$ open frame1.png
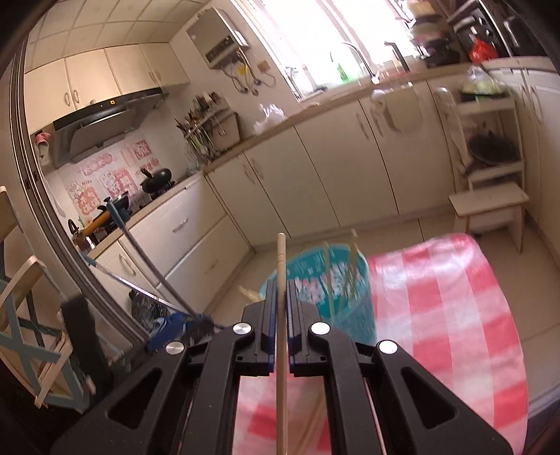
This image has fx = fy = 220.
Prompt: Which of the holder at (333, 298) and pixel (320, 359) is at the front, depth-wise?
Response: pixel (320, 359)

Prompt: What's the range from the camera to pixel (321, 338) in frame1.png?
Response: 7.3 cm

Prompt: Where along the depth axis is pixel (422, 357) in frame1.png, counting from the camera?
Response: 21.2 cm

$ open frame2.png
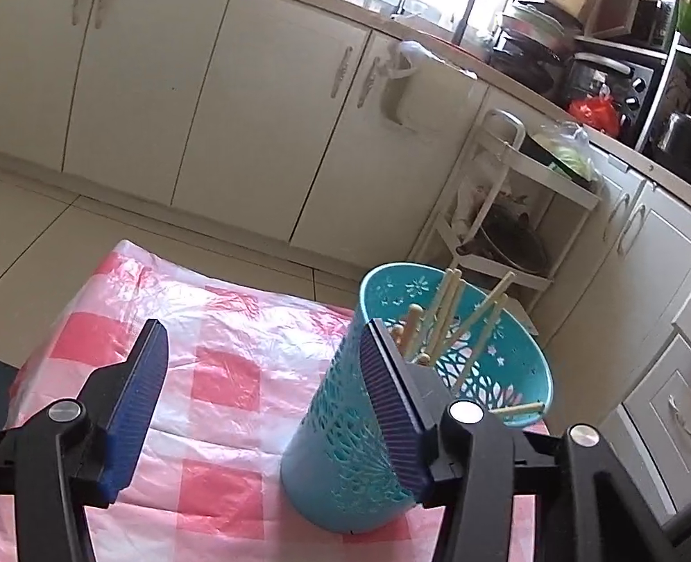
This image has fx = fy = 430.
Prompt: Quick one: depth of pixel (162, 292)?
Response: 37.5 cm

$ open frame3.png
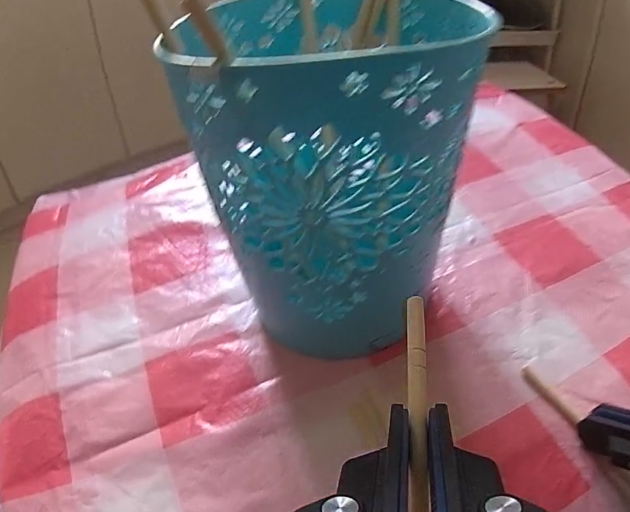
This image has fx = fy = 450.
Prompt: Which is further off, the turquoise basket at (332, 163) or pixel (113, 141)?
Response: pixel (113, 141)

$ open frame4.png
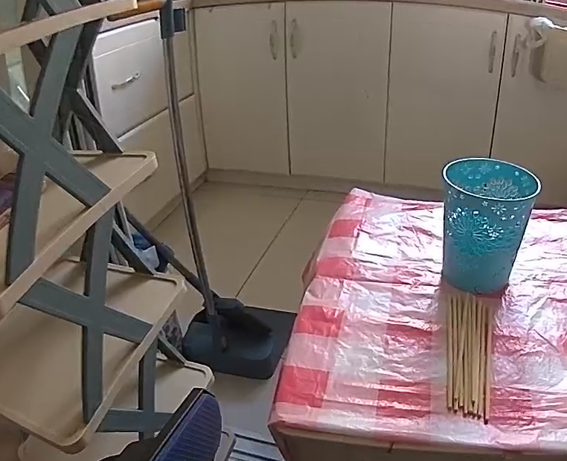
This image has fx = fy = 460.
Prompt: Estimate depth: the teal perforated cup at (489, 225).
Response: 53.0 cm

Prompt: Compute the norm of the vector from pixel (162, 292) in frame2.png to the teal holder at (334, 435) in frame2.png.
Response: 23.3 cm

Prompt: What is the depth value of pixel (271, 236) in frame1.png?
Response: 157.7 cm

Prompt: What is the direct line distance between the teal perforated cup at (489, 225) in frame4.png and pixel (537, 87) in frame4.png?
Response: 104.1 cm

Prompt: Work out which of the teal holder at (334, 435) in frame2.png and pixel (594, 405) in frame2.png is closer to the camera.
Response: the teal holder at (334, 435) in frame2.png

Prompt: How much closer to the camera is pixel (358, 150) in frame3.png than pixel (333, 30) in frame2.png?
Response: 81.2 cm

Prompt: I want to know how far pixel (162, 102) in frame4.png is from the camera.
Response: 156.1 cm

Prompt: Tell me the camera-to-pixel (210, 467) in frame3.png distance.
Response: 19.1 cm

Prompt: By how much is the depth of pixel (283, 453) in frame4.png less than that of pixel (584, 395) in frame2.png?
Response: 48.6 cm

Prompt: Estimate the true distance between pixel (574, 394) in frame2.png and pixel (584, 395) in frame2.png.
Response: 4.0 cm

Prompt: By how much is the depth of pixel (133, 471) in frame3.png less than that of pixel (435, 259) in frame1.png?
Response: 13.8 cm

